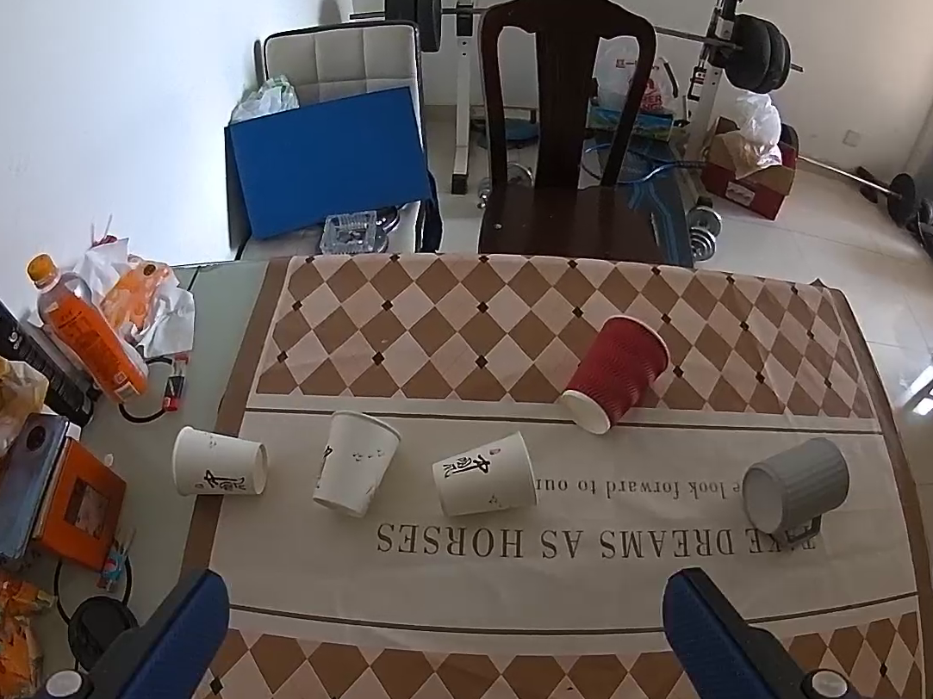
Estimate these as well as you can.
**Question:** Compared with the orange bottle at 67,308, does the grey ribbed mug have more room between it and the photo's top edge?
Options: no | yes
**Answer:** yes

**Question:** If you extend the line from the grey ribbed mug through the red ribbed paper cup beyond the red ribbed paper cup, does it keep heading left or right horizontally?
Options: left | right
**Answer:** left

**Question:** Tapping the red ribbed paper cup on its left side as the camera sees it: will that move the red ribbed paper cup away from the grey ribbed mug?
Options: yes | no
**Answer:** no

